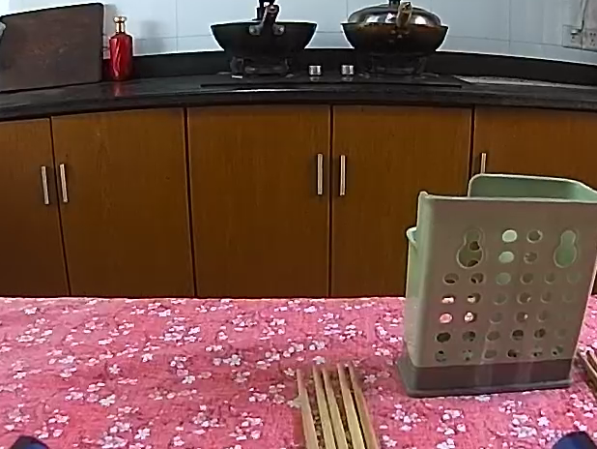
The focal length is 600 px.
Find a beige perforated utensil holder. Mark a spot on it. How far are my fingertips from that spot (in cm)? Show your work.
Where the fingertips would meet: pixel (304, 433), depth ≈ 13.1 cm
Beige perforated utensil holder: pixel (504, 259), depth ≈ 36.7 cm
Ahead = object depth - fingertip depth = 36.7 - 13.1 = 23.6 cm
Right of the fingertips ≈ 12.8 cm
Down from the fingertips ≈ -4.6 cm
Distance = √(ahead² + right² + down²) = √(23.6² + 12.8² + (-4.6)²) = 27.2 cm
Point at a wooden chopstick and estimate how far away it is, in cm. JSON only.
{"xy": [311, 442], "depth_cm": 34.7}
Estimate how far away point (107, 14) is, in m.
1.892
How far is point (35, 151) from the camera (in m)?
1.494
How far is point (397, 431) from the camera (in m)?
0.362
